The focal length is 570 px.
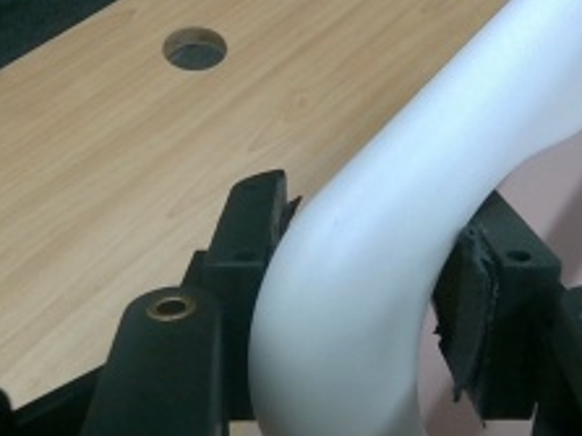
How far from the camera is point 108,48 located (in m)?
0.45

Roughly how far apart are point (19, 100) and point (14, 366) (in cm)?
19.8

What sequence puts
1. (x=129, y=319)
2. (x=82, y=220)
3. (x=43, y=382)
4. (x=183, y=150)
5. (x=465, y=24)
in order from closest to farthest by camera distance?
(x=129, y=319), (x=43, y=382), (x=82, y=220), (x=183, y=150), (x=465, y=24)

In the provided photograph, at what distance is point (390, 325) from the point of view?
0.09 meters

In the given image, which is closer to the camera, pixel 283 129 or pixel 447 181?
pixel 447 181

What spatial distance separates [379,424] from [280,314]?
1.05 inches

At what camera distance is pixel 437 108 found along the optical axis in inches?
3.67

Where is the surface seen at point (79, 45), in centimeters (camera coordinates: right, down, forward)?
(-16.2, -13.2, 44.8)

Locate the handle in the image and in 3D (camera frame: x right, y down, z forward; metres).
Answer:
[382,272], at (0.014, 0.008, 0.086)

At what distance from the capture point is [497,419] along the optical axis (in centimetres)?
8.6

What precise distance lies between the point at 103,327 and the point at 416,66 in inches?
12.15

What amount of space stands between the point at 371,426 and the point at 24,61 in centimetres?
43.1

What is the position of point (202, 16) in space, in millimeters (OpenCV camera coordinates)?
(-72, -165, 475)

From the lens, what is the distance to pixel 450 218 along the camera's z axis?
9.1 cm

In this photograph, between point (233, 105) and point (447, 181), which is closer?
point (447, 181)

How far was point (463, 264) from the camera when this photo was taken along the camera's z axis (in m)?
0.09

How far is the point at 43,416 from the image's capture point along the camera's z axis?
70mm

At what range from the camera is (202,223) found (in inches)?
14.48
